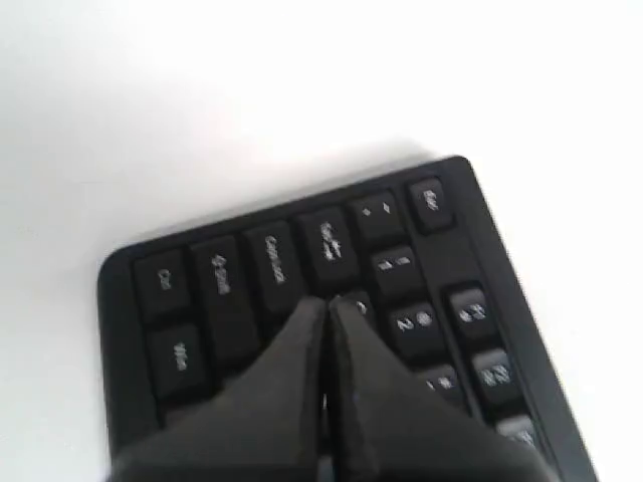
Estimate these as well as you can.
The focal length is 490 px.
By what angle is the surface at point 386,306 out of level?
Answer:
6 deg
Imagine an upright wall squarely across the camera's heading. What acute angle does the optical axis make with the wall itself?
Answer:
14 deg
